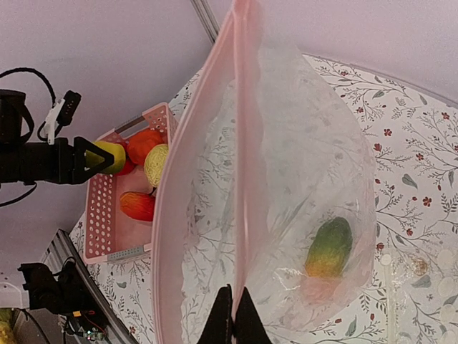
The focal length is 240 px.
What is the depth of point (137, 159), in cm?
48.5
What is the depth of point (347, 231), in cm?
31.8
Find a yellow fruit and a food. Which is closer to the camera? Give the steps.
Yellow fruit: pixel (154, 161), depth ~ 42.2 cm
Food: pixel (336, 251), depth ~ 30.4 cm
Depths: 30.4 < 42.2
Closer to the camera: food
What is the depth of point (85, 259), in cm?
35.9
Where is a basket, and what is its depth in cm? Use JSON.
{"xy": [117, 238], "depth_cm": 45.8}
